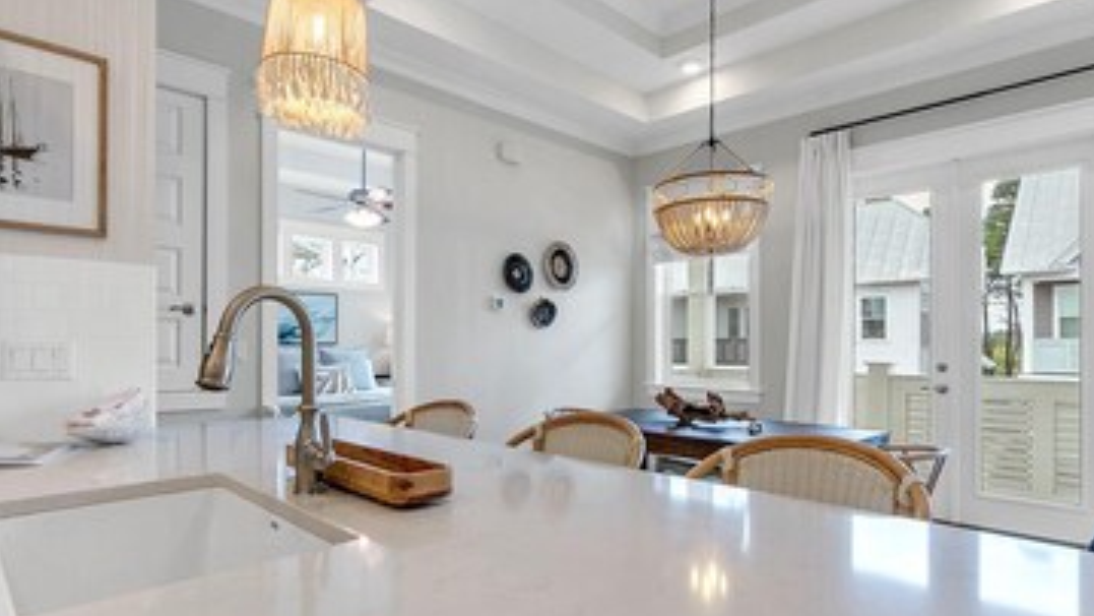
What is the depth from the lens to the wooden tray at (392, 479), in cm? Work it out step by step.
Edges: (323, 463), (451, 493)
True size across the line of sight: about 21.6 cm
Size in pixels = sqrt((451 - 323)^2 + (493 - 463)^2) = 131 px
Focal length: about 720 px
Distance = focal length * true size / size in pixels = 720 * 21.6 / 131 = 118.7 cm
